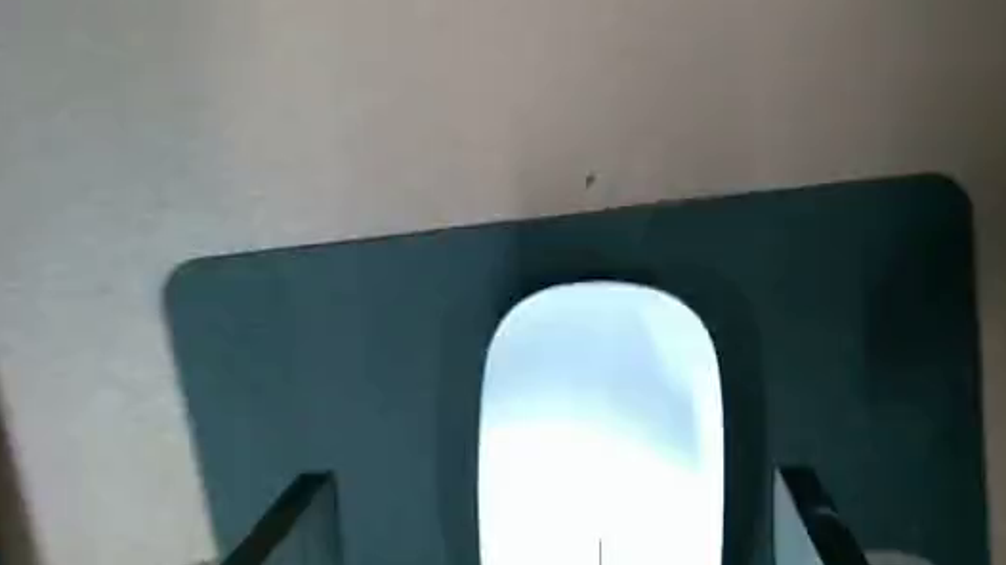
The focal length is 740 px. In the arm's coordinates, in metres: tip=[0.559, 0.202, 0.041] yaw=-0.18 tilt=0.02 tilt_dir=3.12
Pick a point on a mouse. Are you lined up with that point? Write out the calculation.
Mouse: pixel (598, 409)
Going straight down, the gripper lands at: (569, 438)
Gap right in the image: about 0.008 m
Gap up in the image: about 0.008 m
Image right, in the arm's axes = (cos(yaw), sin(yaw)) = (cos(-0.18), sin(-0.18)) = (0.984, -0.179)
Image up, in the arm's axes = (-sin(yaw), cos(yaw)) = (0.179, 0.984)
Move = gap right * image right + gap up * image up = 0.008 * (0.984, -0.179) + 0.008 * (0.179, 0.984) = (0.009, 0.006) m
Goal = tip + move = (0.559, 0.202) + (0.009, 0.006) = (0.568, 0.208) m
Length of the move = sqrt(0.009^2 + 0.006^2) = 0.011 m
Lined up (within 0.02 m)? 0.011 < 0.02, so yes
